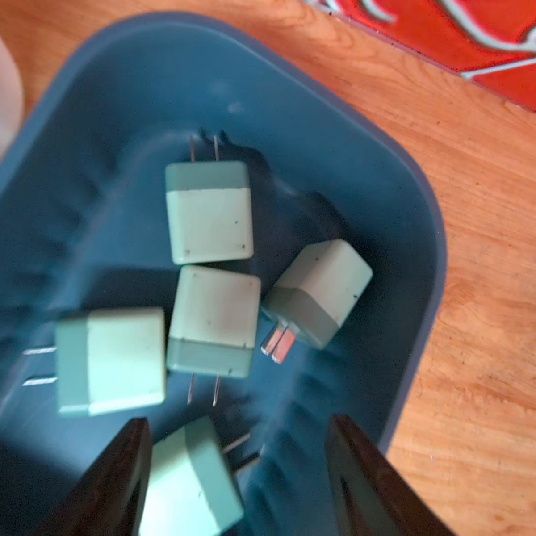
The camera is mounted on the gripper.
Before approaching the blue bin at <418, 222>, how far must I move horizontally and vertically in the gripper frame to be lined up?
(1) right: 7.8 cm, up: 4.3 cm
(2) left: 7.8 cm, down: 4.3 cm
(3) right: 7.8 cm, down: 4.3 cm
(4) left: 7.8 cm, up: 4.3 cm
(1) right: 7.8 cm, up: 4.3 cm
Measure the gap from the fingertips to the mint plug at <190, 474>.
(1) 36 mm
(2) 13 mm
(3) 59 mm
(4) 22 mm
(3) 59 mm
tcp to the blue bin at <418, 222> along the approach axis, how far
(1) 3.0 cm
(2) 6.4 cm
(2) 6.4 cm
